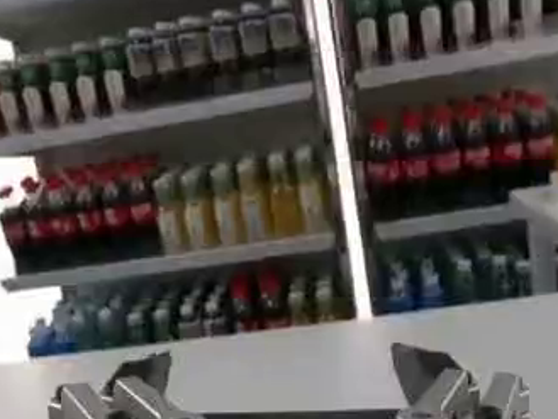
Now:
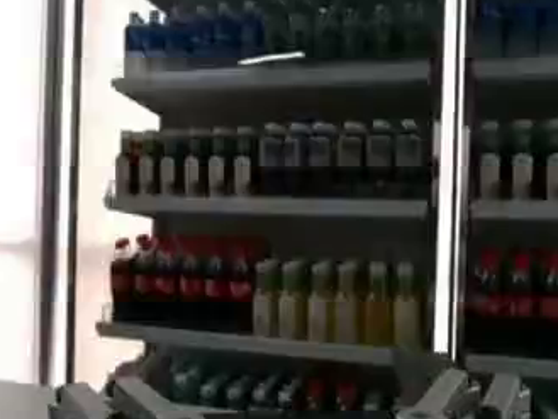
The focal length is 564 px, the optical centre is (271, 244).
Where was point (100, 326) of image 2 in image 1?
[6, 283]
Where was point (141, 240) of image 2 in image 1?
[26, 183]
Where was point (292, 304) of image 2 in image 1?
[198, 214]
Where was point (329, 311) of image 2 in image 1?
[237, 212]
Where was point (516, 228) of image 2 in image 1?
[402, 90]
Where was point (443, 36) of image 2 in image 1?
out of view
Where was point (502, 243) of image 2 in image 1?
[391, 108]
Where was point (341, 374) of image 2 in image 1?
[261, 269]
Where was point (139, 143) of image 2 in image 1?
out of view
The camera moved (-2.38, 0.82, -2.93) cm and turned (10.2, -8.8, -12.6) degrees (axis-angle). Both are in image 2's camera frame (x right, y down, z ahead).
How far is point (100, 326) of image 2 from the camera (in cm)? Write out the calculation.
Same point in image 1: (6, 283)
Lens distortion: small
Without the rotation = (6, 283) rotated by (-10.2, 8.8, 12.6) degrees = (88, 332)
Disparity in x = 88 − 100 = -12 px
Pixels from centre = 88 − 271 = -183 px
Depth = (focal length × move right − pixels from centre × move ahead) / disparity = (564 × (-2.38) − (-183) × (-2.93)) / (-12) = (-1342.32 − 536.19) / (-12) = -1878.51 / (-12) = 156.5 cm
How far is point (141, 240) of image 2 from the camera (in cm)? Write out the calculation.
Same point in image 1: (26, 183)
Lens distortion: small
Without the rotation = (26, 183) rotated by (-10.2, 8.8, 12.6) degrees = (132, 244)
Disparity in x = 132 − 141 = -9 px, too small to triangulate
Depth ≈ 170.3 cm
